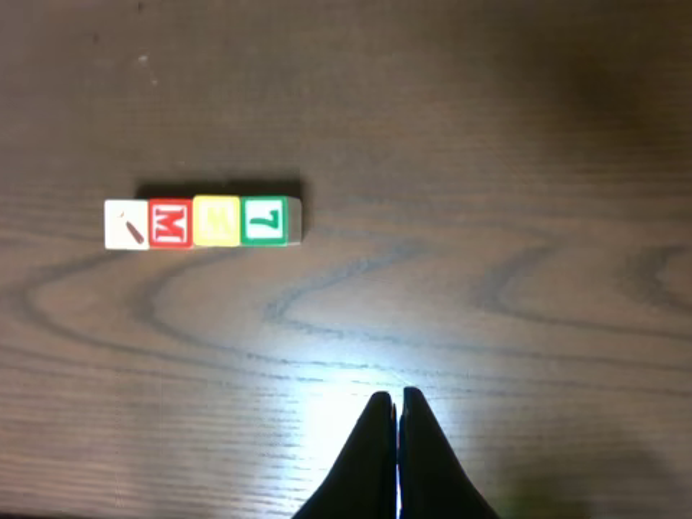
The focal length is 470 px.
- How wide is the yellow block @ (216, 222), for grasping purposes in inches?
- 1.2 inches
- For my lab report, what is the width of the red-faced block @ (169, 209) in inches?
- 1.1 inches
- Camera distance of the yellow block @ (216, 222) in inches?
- 11.3 inches
